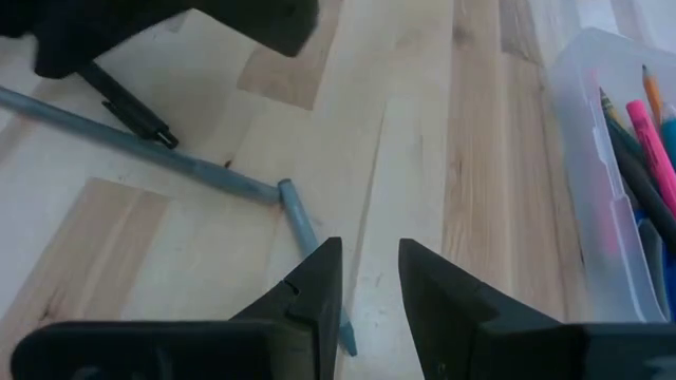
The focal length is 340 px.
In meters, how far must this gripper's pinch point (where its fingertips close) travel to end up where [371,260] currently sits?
0.066

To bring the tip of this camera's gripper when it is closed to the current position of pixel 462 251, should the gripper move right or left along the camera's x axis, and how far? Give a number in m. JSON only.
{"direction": "right", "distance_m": 0.057}

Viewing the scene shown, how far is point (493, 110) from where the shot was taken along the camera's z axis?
0.241 m

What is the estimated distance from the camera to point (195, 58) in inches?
7.83

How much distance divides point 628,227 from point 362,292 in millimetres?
145

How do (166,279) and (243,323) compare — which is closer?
(243,323)

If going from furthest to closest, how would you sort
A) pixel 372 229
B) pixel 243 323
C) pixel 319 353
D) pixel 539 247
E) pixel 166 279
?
1. pixel 539 247
2. pixel 372 229
3. pixel 166 279
4. pixel 319 353
5. pixel 243 323

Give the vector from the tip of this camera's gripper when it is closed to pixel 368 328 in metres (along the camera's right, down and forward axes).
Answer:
(0.003, 0.045, 0.050)

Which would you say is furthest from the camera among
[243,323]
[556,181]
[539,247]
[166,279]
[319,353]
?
[556,181]

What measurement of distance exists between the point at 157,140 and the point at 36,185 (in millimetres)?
53

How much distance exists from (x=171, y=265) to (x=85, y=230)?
0.131 feet

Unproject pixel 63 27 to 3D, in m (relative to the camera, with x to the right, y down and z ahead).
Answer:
(-0.110, -0.066, 0.137)

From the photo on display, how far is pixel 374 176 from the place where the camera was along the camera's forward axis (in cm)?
19.4

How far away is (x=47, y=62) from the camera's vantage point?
0.146 m

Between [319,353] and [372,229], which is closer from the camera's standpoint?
[319,353]

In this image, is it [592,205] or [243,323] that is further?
[592,205]

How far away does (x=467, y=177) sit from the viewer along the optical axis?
21.0cm

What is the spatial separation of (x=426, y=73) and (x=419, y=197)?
0.098 m

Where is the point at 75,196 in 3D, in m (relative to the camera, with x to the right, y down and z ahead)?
(-0.117, 0.002, 0.152)

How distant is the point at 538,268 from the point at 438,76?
0.462 feet

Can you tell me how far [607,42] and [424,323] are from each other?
0.286 metres

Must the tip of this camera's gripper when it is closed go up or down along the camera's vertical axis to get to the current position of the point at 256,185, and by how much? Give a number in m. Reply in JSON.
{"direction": "up", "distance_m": 0.022}

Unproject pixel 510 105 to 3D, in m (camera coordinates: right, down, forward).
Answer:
(0.125, -0.063, 0.247)

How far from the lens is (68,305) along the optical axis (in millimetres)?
135

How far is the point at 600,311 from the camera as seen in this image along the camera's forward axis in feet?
0.618

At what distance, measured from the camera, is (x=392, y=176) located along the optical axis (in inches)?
7.75

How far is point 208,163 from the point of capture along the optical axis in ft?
0.554
